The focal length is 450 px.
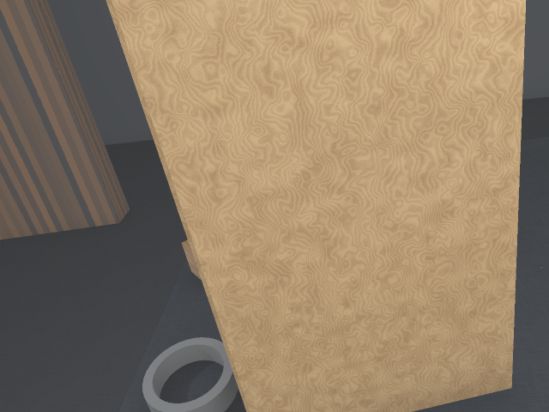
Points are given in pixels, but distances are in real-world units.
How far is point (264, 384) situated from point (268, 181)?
0.176 meters

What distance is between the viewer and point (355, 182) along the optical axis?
0.984ft

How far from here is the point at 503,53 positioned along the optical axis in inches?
10.94

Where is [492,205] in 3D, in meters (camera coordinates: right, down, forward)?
(0.149, 0.000, 0.323)

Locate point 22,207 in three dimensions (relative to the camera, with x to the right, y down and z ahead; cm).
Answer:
(-140.0, 0.7, 242.6)

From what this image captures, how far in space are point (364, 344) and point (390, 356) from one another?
27 millimetres

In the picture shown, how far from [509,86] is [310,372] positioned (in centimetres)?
25.0

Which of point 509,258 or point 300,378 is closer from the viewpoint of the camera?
point 509,258

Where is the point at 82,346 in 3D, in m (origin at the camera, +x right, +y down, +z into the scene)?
(-0.683, 0.500, 1.571)

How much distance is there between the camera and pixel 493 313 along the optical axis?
0.367 metres

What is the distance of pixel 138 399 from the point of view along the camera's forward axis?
1.546 feet

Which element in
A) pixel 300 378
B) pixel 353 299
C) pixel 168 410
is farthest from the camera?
pixel 168 410

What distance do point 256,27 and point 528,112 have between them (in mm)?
2761

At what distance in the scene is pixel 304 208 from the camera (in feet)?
0.992

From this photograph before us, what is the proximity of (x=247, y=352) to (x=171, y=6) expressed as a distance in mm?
248

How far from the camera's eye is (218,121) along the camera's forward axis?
26.9 cm

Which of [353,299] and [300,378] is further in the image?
[300,378]

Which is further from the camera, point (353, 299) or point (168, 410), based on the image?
point (168, 410)

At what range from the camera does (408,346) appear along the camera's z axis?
1.214 feet

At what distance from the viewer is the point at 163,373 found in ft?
1.584

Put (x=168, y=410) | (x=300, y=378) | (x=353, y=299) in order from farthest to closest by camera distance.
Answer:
(x=168, y=410), (x=300, y=378), (x=353, y=299)

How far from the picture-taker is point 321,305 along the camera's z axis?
0.340 metres
